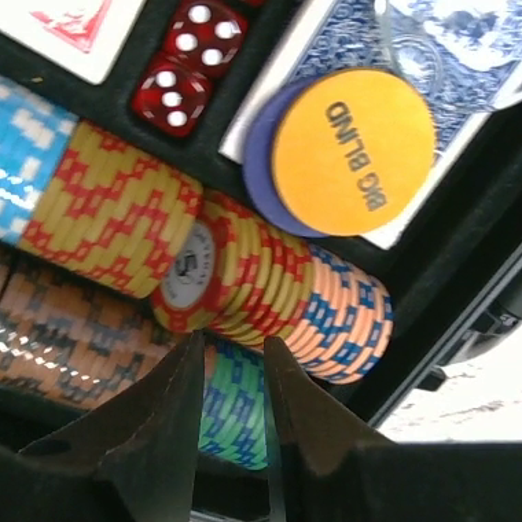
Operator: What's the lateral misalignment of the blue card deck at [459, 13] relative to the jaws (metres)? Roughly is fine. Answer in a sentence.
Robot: The TCP must translate sideways to align with the blue card deck at [459, 13], by 0.06 metres to the right.
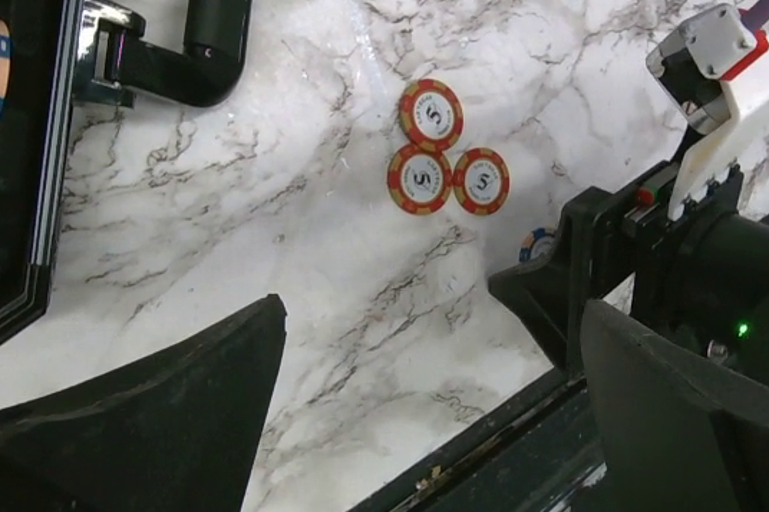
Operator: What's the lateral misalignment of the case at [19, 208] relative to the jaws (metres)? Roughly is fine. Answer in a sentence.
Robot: The TCP must translate sideways to align with the case at [19, 208], by 0.13 metres to the left.
